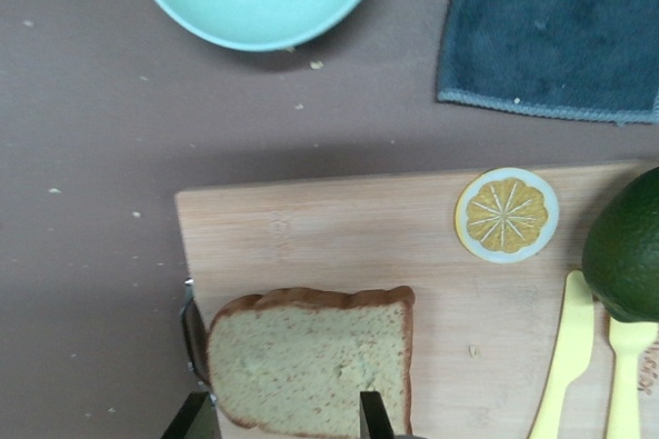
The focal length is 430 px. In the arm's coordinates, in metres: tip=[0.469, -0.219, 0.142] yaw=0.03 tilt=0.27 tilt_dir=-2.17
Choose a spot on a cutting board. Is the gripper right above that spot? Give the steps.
Cutting board: at (341, 235)
Where the gripper would land: (327, 277)
Gap right in the image ≈ 0.010 m
Gap up in the image ≈ 0.030 m
Image right, in the arm's axes = (cos(yaw), sin(yaw)) = (cos(0.03), sin(0.03)) = (1.000, 0.030)
Image up, in the arm's axes = (-sin(yaw), cos(yaw)) = (-0.030, 1.000)
Move = gap right * image right + gap up * image up = 0.010 * (1.000, 0.030) + 0.030 * (-0.030, 1.000) = (0.009, 0.030) m
New position = tip + move = (0.469, -0.219) + (0.009, 0.030) = (0.478, -0.189) m
Distance to move = sqrt(0.009^2 + 0.030^2) = 0.031 m
Lined up (within 0.02 m)? 0.031 >= 0.02, so no
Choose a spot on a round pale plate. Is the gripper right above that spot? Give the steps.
Round pale plate: at (258, 18)
Where the gripper would land: (327, 277)
Gap right in the image ≈ -0.034 m
Gap up in the image ≈ 0.154 m
Image right, in the arm's axes = (cos(yaw), sin(yaw)) = (cos(0.03), sin(0.03)) = (1.000, 0.030)
Image up, in the arm's axes = (-sin(yaw), cos(yaw)) = (-0.030, 1.000)
Move = gap right * image right + gap up * image up = -0.034 * (1.000, 0.030) + 0.154 * (-0.030, 1.000) = (-0.039, 0.153) m
New position = tip + move = (0.469, -0.219) + (-0.039, 0.153) = (0.430, -0.066) m
Distance to move = sqrt((-0.039)^2 + 0.153^2) = 0.158 m
Lined up (within 0.02 m)? 0.158 >= 0.02, so no
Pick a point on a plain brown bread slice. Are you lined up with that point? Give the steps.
Plain brown bread slice: at (295, 352)
Where the gripper would land: (327, 277)
Gap right in the image ≈ -0.020 m
Gap up in the image ≈ -0.049 m
Image right, in the arm's axes = (cos(yaw), sin(yaw)) = (cos(0.03), sin(0.03)) = (1.000, 0.030)
Image up, in the arm's axes = (-sin(yaw), cos(yaw)) = (-0.030, 1.000)
Move = gap right * image right + gap up * image up = -0.020 * (1.000, 0.030) + (-0.049) * (-0.030, 1.000) = (-0.019, -0.050) m
New position = tip + move = (0.469, -0.219) + (-0.019, -0.050) = (0.450, -0.269) m
Distance to move = sqrt((-0.019)^2 + (-0.050)^2) = 0.053 m
Lined up (within 0.02 m)? 0.053 >= 0.02, so no
